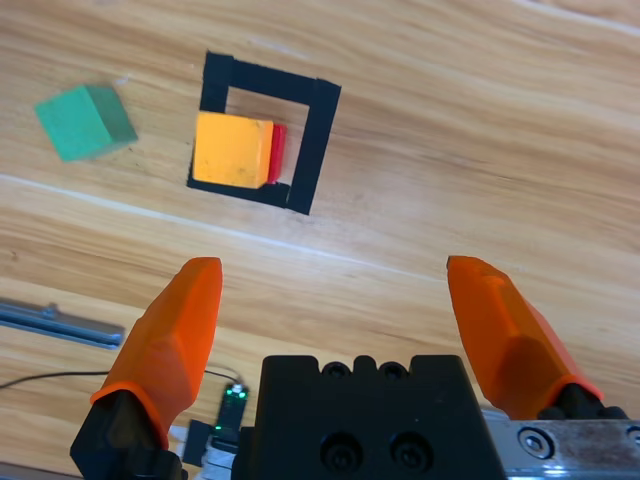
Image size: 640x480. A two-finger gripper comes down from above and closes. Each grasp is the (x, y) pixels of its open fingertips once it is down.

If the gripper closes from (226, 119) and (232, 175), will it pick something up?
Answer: No

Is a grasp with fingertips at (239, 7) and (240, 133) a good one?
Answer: No

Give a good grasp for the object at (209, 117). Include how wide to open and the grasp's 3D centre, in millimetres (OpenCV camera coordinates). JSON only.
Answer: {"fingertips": [[192, 141], [286, 154]], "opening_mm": 63, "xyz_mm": [-53, -66, 259]}

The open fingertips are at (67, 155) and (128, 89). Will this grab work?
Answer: Yes

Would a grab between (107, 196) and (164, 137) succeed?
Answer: No

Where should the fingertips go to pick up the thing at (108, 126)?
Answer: [[53, 152], [145, 97]]

